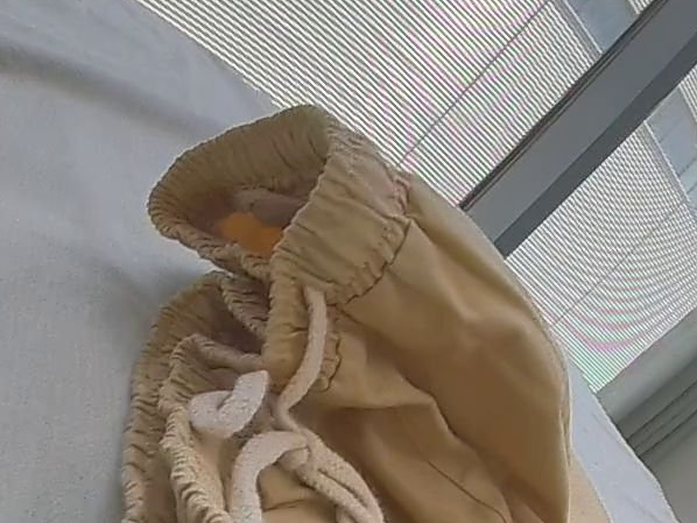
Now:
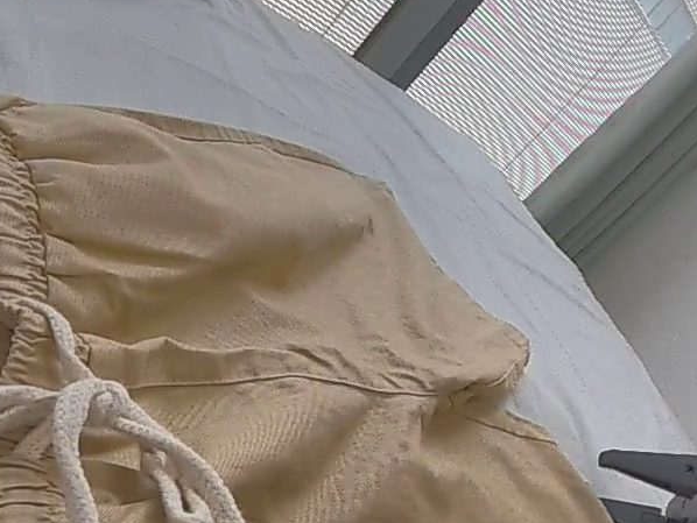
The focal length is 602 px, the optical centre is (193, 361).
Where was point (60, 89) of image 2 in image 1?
hidden
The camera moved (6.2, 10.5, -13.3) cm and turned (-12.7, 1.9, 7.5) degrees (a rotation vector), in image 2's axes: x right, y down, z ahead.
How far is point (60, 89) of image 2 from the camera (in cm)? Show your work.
Match in image 1: hidden, so can't triangulate
Estimated depth ≈ 34.6 cm
